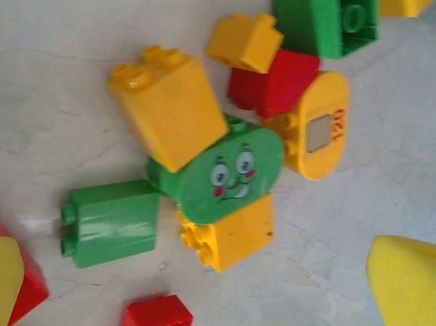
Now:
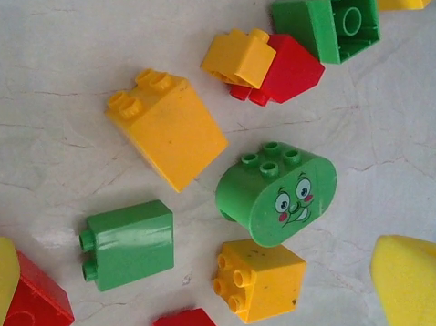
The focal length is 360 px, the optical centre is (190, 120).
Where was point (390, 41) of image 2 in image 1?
[379, 47]
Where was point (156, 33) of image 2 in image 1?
[161, 6]
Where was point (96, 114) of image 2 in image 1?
[91, 82]
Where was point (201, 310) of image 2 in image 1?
[175, 296]
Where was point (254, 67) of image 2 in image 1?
[261, 52]
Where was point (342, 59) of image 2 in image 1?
[342, 55]
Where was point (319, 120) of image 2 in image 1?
hidden
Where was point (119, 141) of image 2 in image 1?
[111, 113]
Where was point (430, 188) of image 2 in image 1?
[399, 195]
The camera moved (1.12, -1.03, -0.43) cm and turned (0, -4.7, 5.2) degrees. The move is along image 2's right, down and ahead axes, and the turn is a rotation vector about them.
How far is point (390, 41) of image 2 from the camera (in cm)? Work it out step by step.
Same point in image 1: (379, 47)
Lens distortion: small
With the camera's turn undone = (379, 47) rotated by (0, 4.7, -5.2) degrees = (410, 25)
Parallax in x = 410 − 390 = 20 px
Pixels from centre = 410 − 190 = 220 px
Depth = (focal length × move right − pixels from centre × move ahead) / parallax = (360 × 1.12 − 220 × (-0.43)) / 20 = (403.2 − (-94.6)) / 20 = 497.8 / 20 = 24.9 cm
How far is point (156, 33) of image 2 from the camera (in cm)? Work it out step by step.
Same point in image 1: (161, 6)
Lens distortion: small
With the camera's turn undone = (161, 6) rotated by (0, 4.7, -5.2) degrees = (180, 8)
Parallax in y = 8 − 33 = -25 px
Pixels from centre = 8 − 120 = -112 px
Depth = (focal length × move down − pixels from centre × move ahead) / parallax = (360 × (-1.03) − (-112) × (-0.43)) / (-25) = (-370.8 − 48.16) / (-25) = -418.96 / (-25) = 16.8 cm
